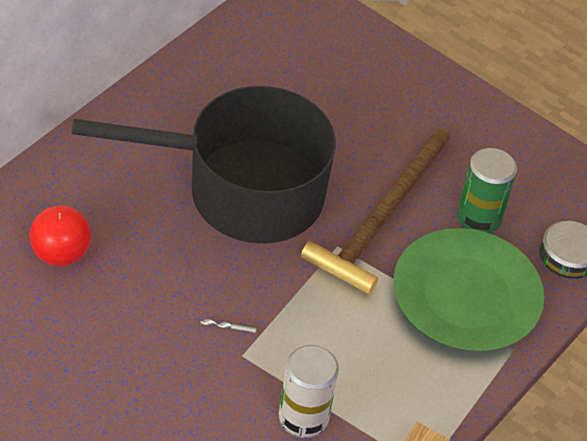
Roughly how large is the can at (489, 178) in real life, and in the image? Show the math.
Real span ≈ 12.4 cm
Edge pixels: (476, 229), (498, 148)
Span in the image = √((498 − 476)² + (229 − 148)²) = 84 px
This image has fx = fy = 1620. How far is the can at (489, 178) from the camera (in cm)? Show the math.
Distance from the camera = focal length × real span ÷ span in the image = 1620 × 12.4 ÷ 84 = 239.1 cm
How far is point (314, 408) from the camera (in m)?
2.028
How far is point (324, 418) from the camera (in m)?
2.062
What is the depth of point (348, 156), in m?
2.400
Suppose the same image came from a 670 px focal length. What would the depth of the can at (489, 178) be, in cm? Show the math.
Distance from the camera = focal length × real span ÷ span in the image = 670 × 12.4 ÷ 84 = 98.9 cm
